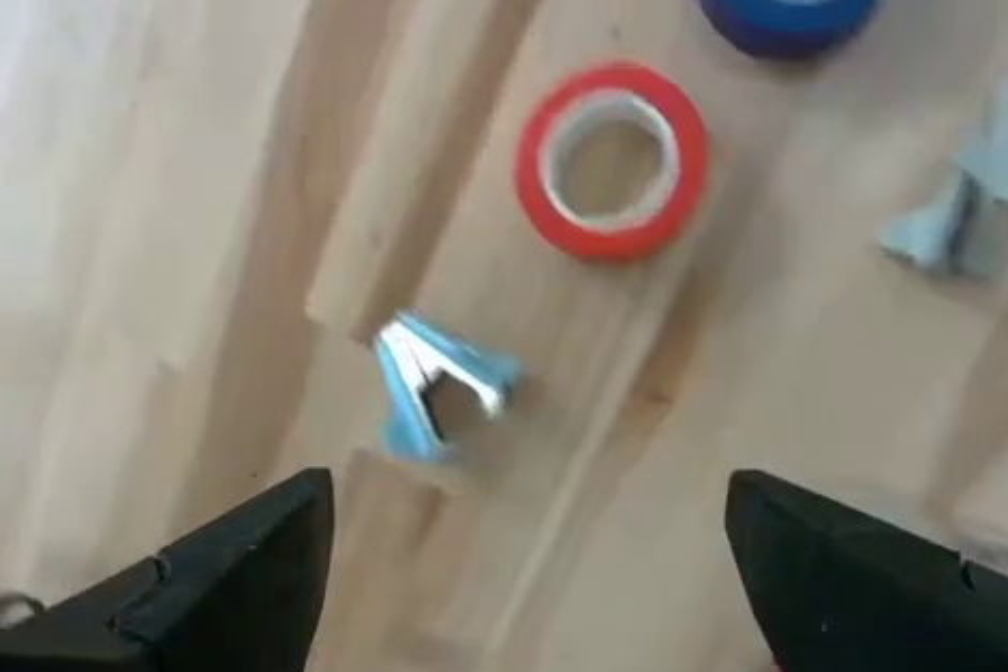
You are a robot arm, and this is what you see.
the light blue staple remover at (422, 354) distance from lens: 10 inches
